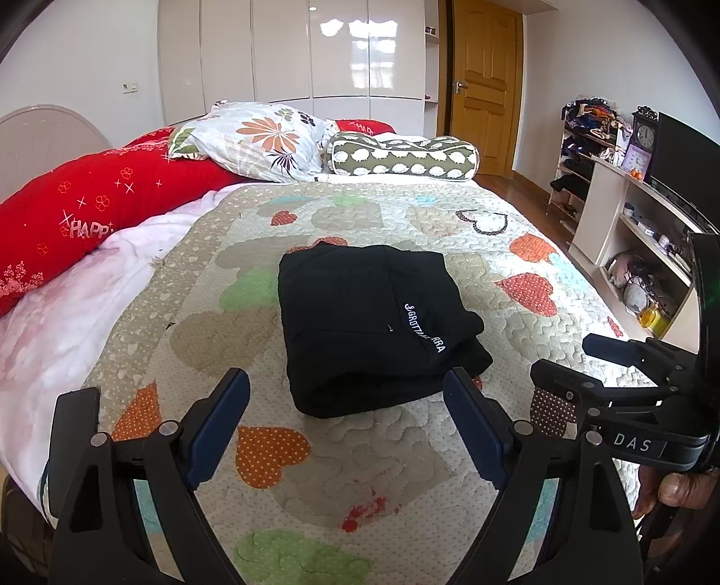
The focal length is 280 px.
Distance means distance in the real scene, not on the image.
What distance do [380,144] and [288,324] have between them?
0.614 meters

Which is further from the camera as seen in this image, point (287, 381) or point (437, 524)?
point (287, 381)

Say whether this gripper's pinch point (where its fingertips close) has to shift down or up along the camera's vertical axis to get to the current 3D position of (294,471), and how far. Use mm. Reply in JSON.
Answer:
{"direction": "down", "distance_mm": 93}

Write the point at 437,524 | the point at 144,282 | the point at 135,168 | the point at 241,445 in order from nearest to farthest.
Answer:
the point at 437,524 < the point at 241,445 < the point at 144,282 < the point at 135,168

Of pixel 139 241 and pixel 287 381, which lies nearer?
pixel 287 381

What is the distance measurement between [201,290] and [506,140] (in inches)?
127.63

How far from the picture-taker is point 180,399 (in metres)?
0.211

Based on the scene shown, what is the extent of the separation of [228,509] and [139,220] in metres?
0.653

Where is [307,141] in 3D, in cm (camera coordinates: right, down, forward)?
(-11.2, -44.0, 71.1)

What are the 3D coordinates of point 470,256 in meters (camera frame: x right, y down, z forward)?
(0.175, -0.054, 0.364)

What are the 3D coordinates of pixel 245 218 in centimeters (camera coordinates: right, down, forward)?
(-18.5, -13.8, 47.4)

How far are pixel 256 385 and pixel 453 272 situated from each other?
272 mm

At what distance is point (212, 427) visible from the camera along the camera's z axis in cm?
7.5

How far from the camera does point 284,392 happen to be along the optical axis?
224 mm

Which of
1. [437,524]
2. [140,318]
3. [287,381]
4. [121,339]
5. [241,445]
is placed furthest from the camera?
[140,318]

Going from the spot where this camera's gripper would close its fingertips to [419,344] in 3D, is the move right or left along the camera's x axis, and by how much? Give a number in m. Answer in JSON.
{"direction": "right", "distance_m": 0.060}

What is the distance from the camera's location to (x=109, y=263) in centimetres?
42.4

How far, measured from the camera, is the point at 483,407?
80mm

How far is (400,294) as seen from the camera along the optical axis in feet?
0.860

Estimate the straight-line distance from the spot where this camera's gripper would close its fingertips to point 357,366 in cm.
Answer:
5.7

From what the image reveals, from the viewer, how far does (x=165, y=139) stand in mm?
567

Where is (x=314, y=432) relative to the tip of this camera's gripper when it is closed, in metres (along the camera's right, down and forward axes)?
(-0.024, 0.073, 0.065)

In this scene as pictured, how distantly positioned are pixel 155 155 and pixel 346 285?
63.4 cm

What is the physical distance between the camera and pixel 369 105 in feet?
5.632

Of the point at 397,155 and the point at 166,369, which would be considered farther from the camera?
the point at 397,155

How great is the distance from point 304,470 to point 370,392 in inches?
3.07

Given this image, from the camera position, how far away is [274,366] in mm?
246
